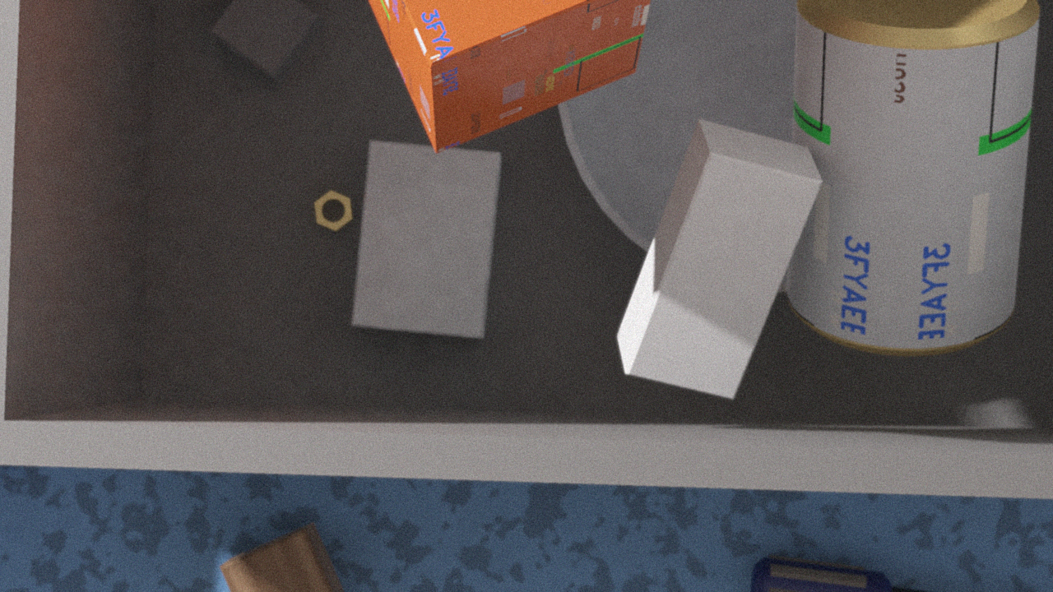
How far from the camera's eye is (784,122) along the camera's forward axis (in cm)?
82.3

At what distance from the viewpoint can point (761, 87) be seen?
0.823 metres

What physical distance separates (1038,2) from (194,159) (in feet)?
1.035

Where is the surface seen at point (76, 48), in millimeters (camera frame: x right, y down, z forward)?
(-137, -76, 687)

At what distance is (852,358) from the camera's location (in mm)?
825

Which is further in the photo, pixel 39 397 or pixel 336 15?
pixel 336 15

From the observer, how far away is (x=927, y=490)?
1.993ft

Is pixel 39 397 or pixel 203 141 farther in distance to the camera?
pixel 203 141

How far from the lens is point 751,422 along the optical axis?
31.20 inches

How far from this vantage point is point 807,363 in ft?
2.707

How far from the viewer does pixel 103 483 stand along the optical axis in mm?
827

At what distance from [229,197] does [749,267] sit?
22.4cm

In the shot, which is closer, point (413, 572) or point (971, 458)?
point (971, 458)

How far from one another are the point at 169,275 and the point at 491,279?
4.66 inches

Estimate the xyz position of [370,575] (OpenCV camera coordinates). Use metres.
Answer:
(-0.057, 0.103, 0.827)

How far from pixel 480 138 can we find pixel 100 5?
162mm

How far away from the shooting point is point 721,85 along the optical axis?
32.41 inches

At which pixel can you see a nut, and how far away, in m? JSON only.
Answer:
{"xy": [324, 201], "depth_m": 0.820}
